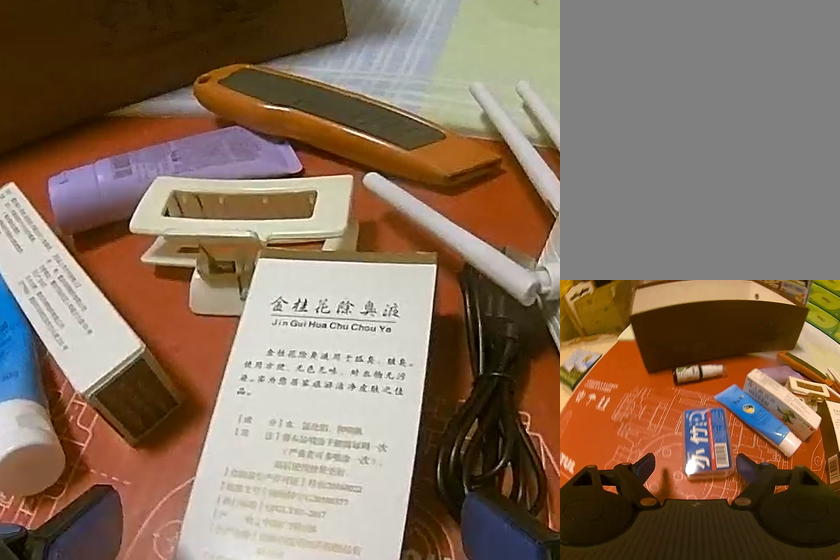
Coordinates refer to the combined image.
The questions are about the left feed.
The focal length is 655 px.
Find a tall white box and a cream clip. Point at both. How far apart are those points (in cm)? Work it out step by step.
Tall white box: at (323, 435), depth ≈ 17.4 cm
Cream clip: at (245, 221), depth ≈ 23.4 cm
Offset in the image plane ≈ 7.3 cm
Depth offset = 23.4 - 17.4 = 6.0 cm
Straight-line distance = √(offset in the image plane² + depth offset²) = √(7.3² + 6.0²) = 9.4 cm
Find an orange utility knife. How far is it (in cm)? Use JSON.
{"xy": [346, 126], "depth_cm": 26.6}
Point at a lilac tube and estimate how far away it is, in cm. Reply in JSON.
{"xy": [170, 163], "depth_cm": 27.3}
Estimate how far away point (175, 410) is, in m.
0.23
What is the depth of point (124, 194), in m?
0.27
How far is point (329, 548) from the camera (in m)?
0.16
